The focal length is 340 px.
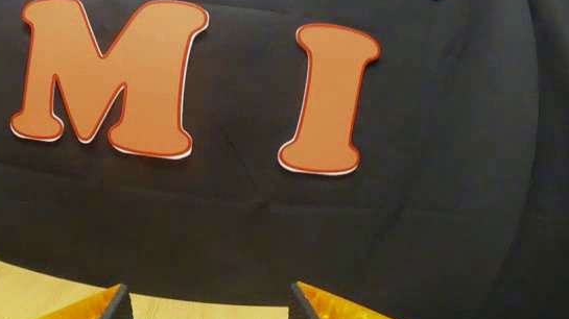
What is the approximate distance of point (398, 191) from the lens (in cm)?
65.0

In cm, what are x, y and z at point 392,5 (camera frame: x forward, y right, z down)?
(59.1, 23.7, -34.2)

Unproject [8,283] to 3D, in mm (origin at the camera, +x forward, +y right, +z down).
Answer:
(486, -562, 321)

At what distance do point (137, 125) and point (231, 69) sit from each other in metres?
0.19

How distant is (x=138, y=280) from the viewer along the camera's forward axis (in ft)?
1.96

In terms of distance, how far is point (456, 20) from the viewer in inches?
25.00

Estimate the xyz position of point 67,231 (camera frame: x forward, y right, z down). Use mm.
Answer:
(537, -413, 170)

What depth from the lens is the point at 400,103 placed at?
0.62 m

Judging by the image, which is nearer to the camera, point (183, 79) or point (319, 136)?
point (183, 79)

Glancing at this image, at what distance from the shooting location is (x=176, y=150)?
539mm

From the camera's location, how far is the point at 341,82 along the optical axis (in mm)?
582

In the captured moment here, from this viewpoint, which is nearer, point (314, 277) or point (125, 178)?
point (125, 178)

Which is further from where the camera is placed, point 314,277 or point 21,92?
point 314,277

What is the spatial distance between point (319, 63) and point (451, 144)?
1.155 ft

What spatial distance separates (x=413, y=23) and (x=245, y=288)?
2.315ft

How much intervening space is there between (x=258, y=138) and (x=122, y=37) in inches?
12.09

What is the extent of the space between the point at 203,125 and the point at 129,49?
19.5 cm

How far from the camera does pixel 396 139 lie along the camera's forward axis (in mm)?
628

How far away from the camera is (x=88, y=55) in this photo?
47.0 centimetres

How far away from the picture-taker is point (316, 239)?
63.7cm

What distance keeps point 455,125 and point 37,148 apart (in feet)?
2.77
